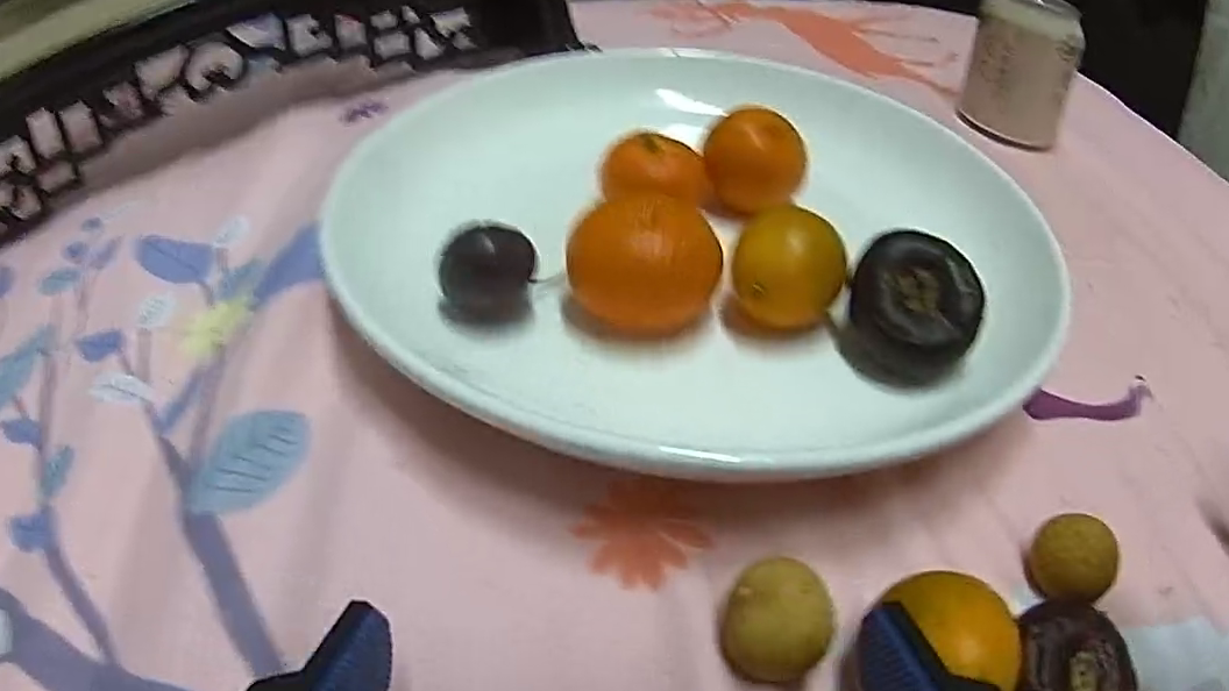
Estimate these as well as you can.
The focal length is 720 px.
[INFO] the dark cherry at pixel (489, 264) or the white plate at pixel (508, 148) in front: The dark cherry.
